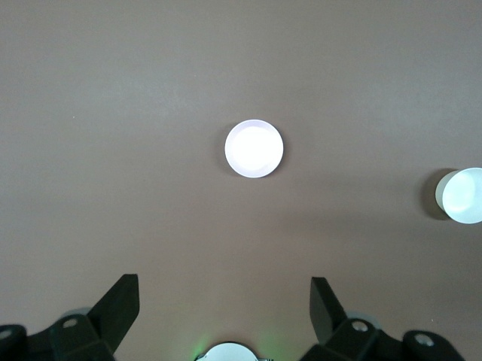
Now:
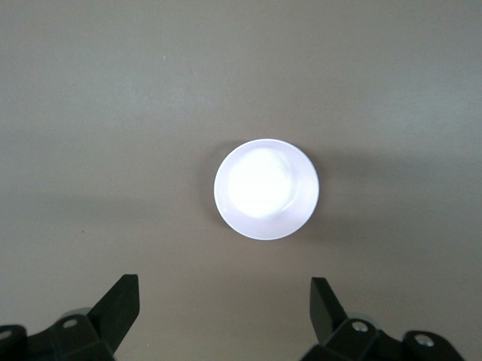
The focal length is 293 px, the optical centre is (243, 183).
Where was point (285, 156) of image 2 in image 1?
[265, 131]
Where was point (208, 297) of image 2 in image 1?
[221, 220]
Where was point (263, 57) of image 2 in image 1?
[251, 74]
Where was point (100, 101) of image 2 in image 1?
[157, 101]
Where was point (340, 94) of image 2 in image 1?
[295, 94]
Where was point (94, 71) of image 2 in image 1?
[154, 84]
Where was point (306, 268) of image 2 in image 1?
[280, 200]
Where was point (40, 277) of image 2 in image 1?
[117, 210]
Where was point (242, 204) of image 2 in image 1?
[241, 160]
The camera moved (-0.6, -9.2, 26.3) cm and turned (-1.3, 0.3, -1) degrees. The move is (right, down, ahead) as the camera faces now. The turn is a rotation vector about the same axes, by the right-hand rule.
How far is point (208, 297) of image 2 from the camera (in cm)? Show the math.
Match in image 1: (221, 220)
Lens distortion: small
Corrected for the turn = (221, 220) rotated by (1.3, -0.3, 1) degrees = (219, 213)
Disparity in y = 213 - 297 = -84 px
Pixels from centre = 213 - 183 = 30 px
Depth = (focal length × move down - pixels from centre × move ahead) / disparity = (293 × (-9.2) - 30 × 26.3) / (-84) = (-2695.6 - 789) / (-84) = -3484.6 / (-84) = 41.5 cm
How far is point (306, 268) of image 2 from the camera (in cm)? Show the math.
Match in image 1: (280, 200)
Lens distortion: small
Corrected for the turn = (280, 200) rotated by (1.3, -0.3, 1) degrees = (278, 194)
Disparity in y = 194 - 268 = -74 px
Pixels from centre = 194 - 183 = 11 px
Depth = (focal length × move down - pixels from centre × move ahead) / disparity = (293 × (-9.2) - 11 × 26.3) / (-74) = (-2695.6 - 289.3) / (-74) = -2984.9 / (-74) = 40.3 cm
